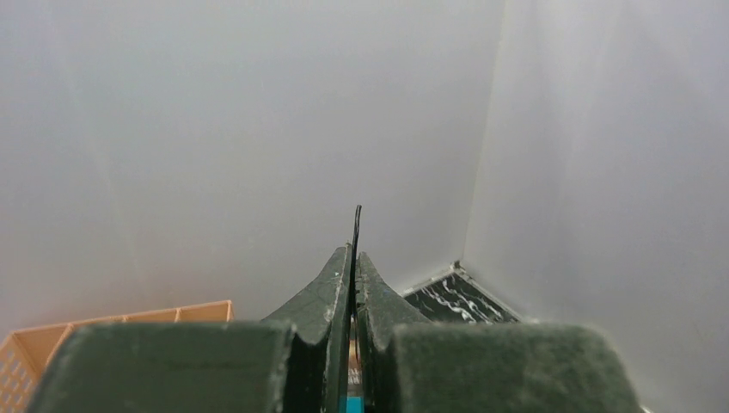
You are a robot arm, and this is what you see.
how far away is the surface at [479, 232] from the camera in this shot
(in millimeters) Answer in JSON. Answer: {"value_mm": 1048}
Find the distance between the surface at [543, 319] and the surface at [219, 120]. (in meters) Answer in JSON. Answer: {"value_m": 0.872}
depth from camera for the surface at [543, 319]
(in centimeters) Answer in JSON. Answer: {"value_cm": 92.7}
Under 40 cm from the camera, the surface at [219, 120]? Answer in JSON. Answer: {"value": false}
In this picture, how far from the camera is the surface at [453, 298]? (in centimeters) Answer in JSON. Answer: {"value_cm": 100.6}
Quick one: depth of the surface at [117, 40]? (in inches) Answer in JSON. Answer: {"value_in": 19.2}
